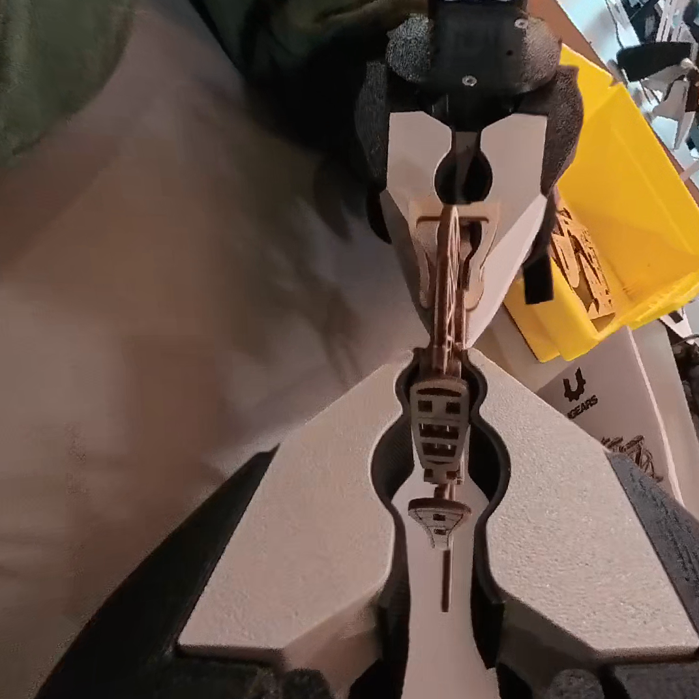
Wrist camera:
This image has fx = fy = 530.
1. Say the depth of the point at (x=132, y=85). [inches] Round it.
Maybe 10 in.
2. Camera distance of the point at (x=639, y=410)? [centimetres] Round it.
I'd estimate 23 cm.
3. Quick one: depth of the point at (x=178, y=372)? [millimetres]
Around 200 mm.
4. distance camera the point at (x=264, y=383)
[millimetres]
Estimated at 218 mm.
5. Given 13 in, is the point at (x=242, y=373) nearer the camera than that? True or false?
true
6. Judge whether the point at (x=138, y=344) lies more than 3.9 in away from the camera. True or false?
true
